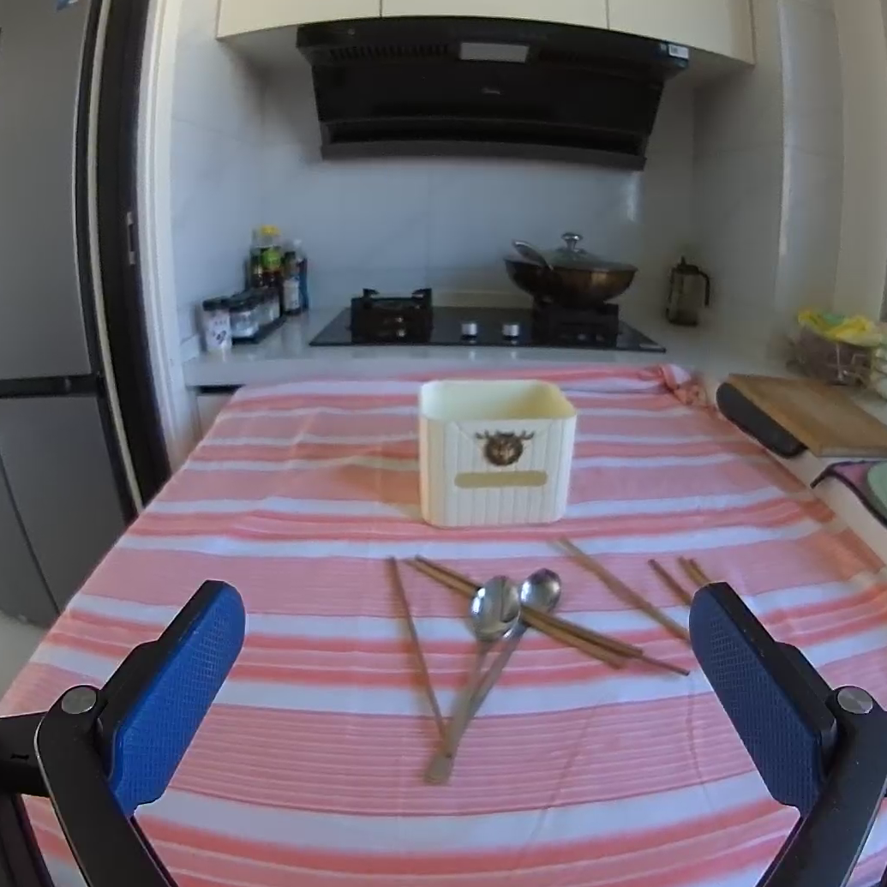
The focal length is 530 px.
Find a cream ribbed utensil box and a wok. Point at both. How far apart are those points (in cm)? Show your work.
Cream ribbed utensil box: at (495, 442), depth ~ 52.1 cm
Wok: at (566, 276), depth ~ 107.8 cm
Difference in the image plane ~ 39.2 cm
Depth difference = 107.8 - 52.1 = 55.7 cm
Total distance = sqrt(difference in the image plane**2 + depth difference**2) = sqrt(39.2**2 + 55.7**2) = 68.1 cm
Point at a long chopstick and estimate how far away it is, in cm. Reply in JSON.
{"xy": [419, 659], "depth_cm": 38.5}
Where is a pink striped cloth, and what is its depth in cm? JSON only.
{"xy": [605, 821], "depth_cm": 24.9}
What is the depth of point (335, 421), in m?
0.815
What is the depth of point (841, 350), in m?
0.871
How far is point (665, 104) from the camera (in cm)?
125.8
